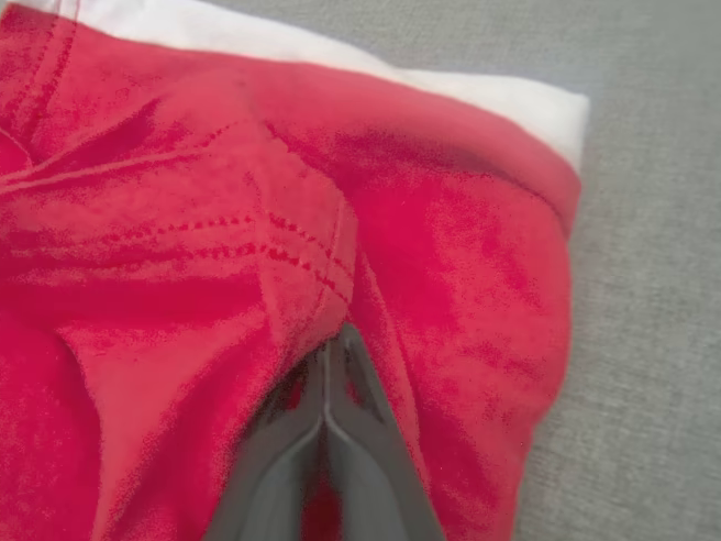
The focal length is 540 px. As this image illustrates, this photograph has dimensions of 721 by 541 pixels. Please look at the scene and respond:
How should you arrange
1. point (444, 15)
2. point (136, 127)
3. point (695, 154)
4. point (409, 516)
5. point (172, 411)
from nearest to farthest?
point (409, 516) → point (172, 411) → point (136, 127) → point (695, 154) → point (444, 15)

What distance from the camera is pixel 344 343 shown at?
0.090 meters

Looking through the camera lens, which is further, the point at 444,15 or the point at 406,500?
the point at 444,15

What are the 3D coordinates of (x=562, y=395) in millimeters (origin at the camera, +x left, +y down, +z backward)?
(-40, 25, -111)

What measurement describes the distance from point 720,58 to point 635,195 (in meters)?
0.049

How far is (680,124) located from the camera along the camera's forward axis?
0.447 ft

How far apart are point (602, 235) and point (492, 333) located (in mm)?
39

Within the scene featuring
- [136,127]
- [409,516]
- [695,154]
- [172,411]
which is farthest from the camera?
[695,154]

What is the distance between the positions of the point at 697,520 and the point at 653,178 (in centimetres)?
7.4

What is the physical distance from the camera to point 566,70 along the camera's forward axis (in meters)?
0.156

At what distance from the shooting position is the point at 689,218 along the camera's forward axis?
0.123 m

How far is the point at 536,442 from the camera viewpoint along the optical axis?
0.108 metres

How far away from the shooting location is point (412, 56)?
17.6 centimetres

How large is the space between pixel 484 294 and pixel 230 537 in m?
0.070

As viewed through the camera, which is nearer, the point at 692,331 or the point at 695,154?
the point at 692,331

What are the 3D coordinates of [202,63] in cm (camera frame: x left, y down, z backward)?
(3.4, -4.5, -11.7)

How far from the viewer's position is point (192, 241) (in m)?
0.091

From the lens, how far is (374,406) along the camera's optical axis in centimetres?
8.0

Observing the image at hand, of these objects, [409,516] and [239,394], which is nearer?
[409,516]

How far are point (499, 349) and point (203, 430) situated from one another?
58mm

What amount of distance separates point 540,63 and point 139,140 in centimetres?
11.3

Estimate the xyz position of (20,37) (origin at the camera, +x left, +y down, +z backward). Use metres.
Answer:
(0.077, -0.053, -0.118)

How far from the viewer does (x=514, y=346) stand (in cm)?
10.8
